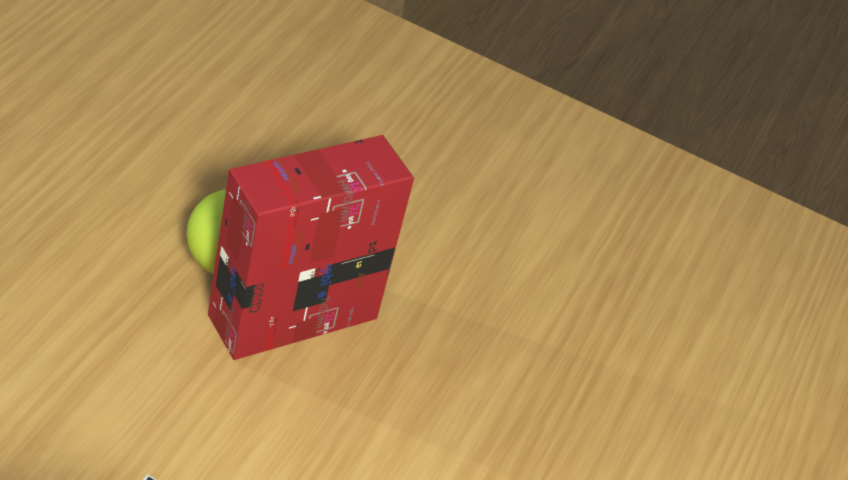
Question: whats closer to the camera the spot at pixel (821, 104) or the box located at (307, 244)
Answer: The box located at (307, 244)

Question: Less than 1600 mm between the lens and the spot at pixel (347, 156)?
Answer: Yep

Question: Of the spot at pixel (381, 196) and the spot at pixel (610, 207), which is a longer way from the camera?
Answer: The spot at pixel (610, 207)

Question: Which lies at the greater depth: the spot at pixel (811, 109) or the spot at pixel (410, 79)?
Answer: The spot at pixel (811, 109)

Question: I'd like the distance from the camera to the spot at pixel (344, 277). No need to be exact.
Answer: About 651 mm

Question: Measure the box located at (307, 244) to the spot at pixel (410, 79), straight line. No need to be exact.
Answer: About 216 mm

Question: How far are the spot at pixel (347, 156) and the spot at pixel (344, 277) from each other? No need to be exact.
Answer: About 57 mm

